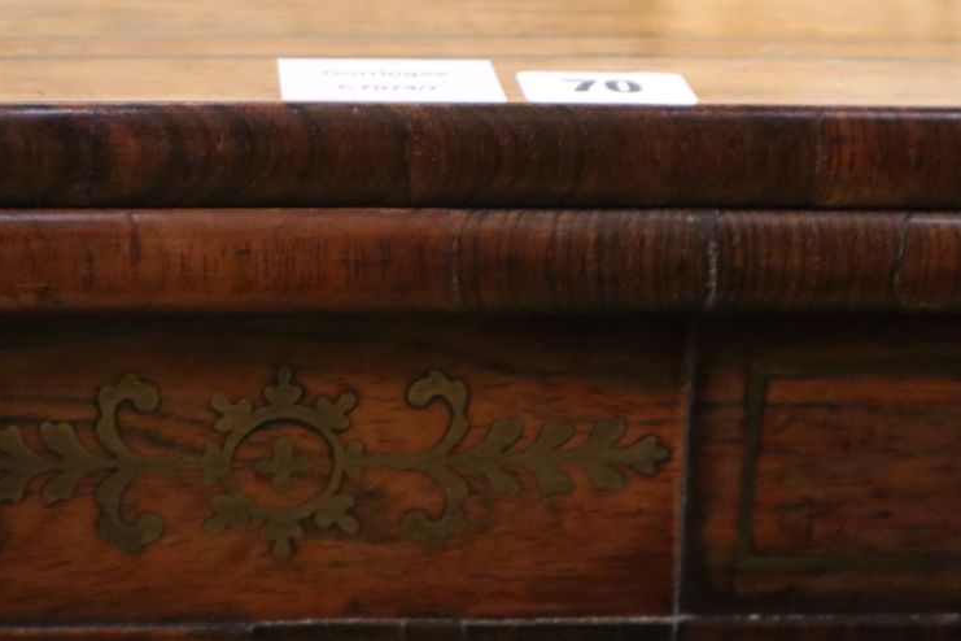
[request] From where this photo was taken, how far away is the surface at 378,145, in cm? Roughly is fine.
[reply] 57 centimeters
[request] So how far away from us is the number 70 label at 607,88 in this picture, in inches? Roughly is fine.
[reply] 24 inches
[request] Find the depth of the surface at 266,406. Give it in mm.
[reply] 597 millimeters
